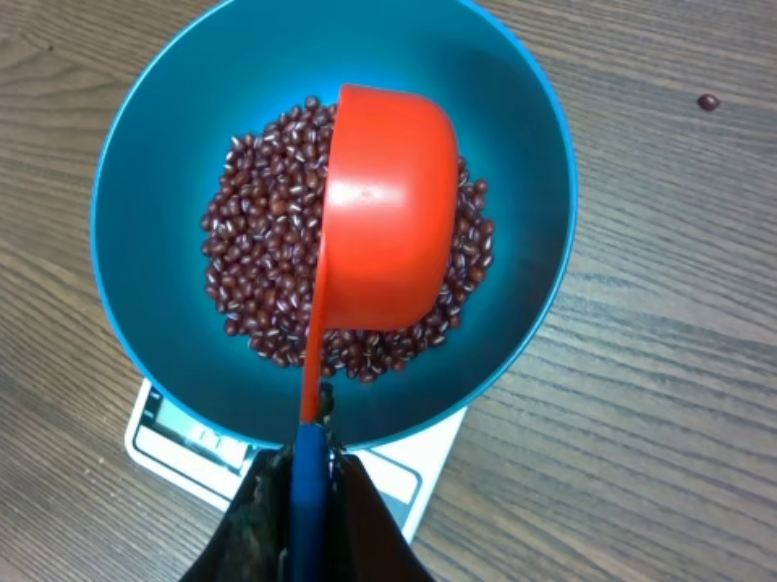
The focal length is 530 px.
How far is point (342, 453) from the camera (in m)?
0.091
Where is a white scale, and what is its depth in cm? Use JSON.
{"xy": [201, 459], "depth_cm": 26.2}
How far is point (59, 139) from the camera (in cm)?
32.7
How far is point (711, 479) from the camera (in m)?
0.228
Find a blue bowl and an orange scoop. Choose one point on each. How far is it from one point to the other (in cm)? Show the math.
Blue bowl: pixel (269, 50), depth ≈ 21.2 cm
Orange scoop: pixel (387, 212), depth ≈ 12.0 cm
Difference in the image plane ≈ 8.7 cm
Depth difference = 21.2 − 12.0 = 9.2 cm
Total distance = √(difference in the image plane² + depth difference²) = √(8.7² + 9.2²) = 12.7 cm
